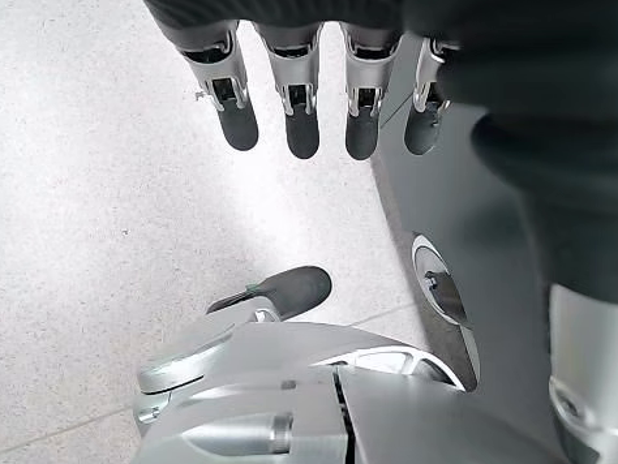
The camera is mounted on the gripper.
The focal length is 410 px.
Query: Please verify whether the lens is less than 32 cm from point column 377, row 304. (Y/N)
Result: N.
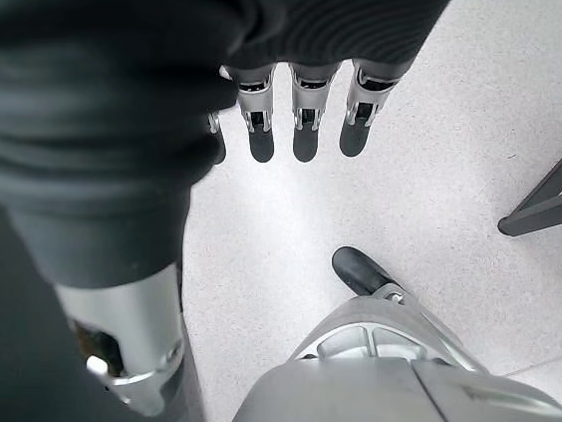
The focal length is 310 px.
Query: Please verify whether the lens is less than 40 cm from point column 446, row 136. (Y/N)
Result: N.
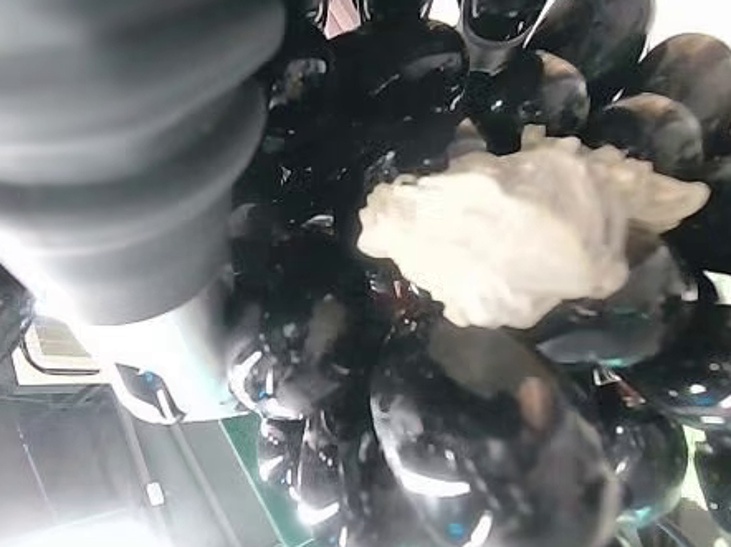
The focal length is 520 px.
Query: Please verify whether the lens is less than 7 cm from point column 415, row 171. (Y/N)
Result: N.
